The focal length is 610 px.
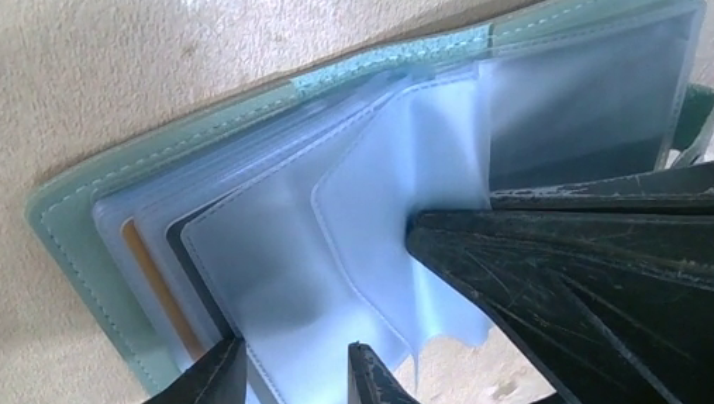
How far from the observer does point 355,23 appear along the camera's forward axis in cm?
12.6

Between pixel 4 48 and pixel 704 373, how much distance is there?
14.7 centimetres

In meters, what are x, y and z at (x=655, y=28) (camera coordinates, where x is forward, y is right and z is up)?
(0.154, 0.073, 0.042)

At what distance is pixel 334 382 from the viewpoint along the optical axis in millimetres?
178

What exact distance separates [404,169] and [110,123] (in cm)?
6.7

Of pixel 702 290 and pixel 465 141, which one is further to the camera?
pixel 465 141

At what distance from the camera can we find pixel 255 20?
116 millimetres

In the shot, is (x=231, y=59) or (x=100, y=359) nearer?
(x=231, y=59)

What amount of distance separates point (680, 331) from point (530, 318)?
0.03 m

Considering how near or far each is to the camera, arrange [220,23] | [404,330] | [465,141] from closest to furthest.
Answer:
[220,23] < [465,141] < [404,330]

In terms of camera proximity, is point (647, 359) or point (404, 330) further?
point (404, 330)

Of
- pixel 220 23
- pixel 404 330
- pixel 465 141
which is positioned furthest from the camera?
pixel 404 330

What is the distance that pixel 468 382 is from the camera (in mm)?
247

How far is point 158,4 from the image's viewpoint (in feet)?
0.35

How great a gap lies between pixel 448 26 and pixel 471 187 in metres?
0.04

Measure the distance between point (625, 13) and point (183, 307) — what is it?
0.12 meters

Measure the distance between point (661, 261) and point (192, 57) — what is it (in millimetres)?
97

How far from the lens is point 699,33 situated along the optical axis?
6.36 inches

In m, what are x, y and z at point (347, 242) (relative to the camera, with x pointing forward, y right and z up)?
(0.150, -0.003, -0.010)

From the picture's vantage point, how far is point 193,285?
13.4 cm

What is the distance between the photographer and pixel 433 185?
15.1 cm

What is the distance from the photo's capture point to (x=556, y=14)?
0.461 ft

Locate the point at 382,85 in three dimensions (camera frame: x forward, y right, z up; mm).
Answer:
(133, 5, 25)
